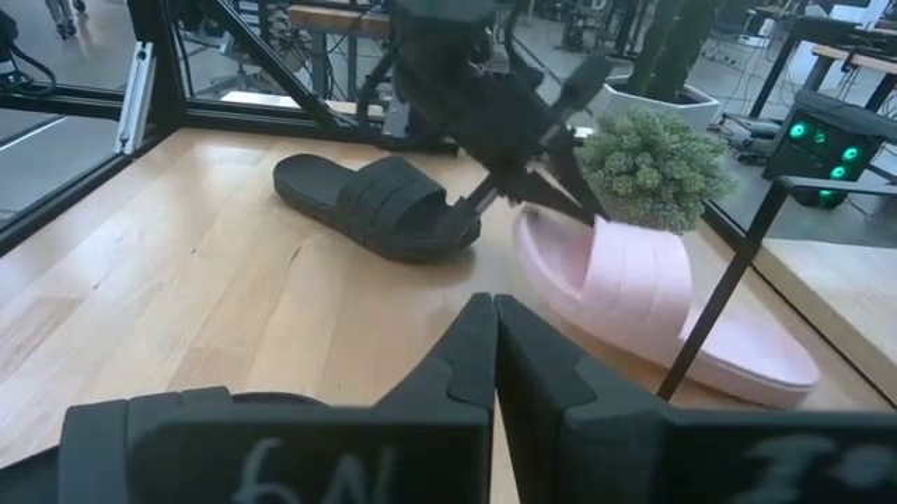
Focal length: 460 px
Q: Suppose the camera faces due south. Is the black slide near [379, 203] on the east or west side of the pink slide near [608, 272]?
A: east
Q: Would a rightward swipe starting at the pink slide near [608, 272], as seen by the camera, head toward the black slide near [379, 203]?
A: no
